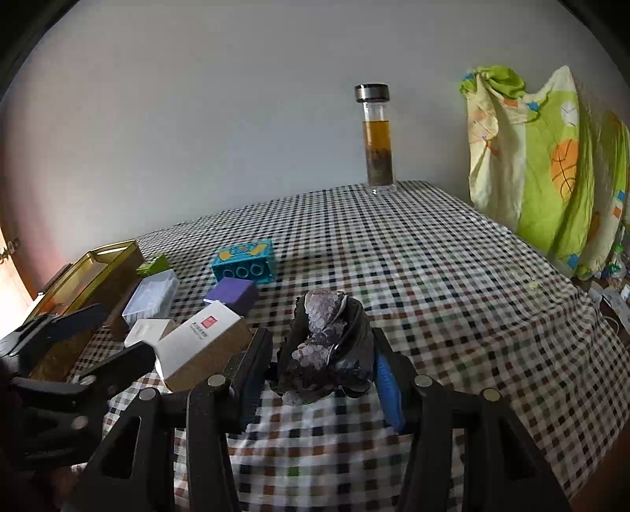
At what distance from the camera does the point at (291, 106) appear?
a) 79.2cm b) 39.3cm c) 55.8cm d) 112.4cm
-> b)
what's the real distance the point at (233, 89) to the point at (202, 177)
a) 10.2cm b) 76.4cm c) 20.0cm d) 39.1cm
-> c)
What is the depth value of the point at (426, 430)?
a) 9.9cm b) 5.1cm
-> b)
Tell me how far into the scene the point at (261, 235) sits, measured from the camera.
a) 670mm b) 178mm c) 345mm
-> c)
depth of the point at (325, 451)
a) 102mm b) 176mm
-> a)
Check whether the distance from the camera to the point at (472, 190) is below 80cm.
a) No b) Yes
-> b)
